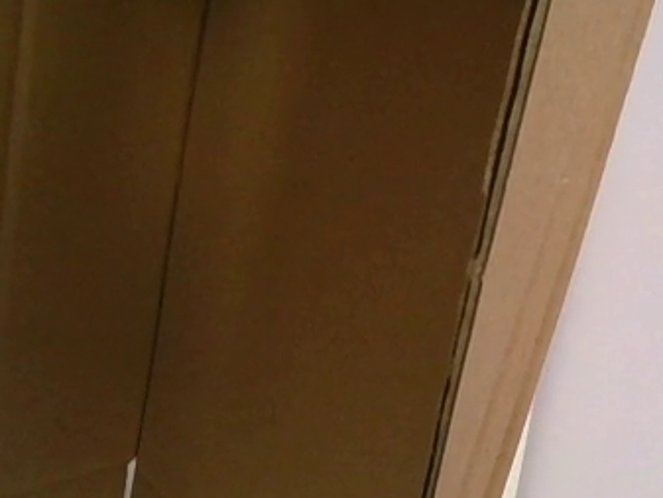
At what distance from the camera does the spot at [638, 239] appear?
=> Around 41.0cm.
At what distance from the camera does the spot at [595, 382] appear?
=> Around 42.4cm.
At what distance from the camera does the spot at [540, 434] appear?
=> Around 44.4cm.
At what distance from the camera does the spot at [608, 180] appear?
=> Around 42.0cm.
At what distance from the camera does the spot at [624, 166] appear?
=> Around 41.5cm.
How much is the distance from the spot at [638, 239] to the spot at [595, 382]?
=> Around 8.6cm.
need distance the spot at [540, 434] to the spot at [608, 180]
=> Around 15.5cm.
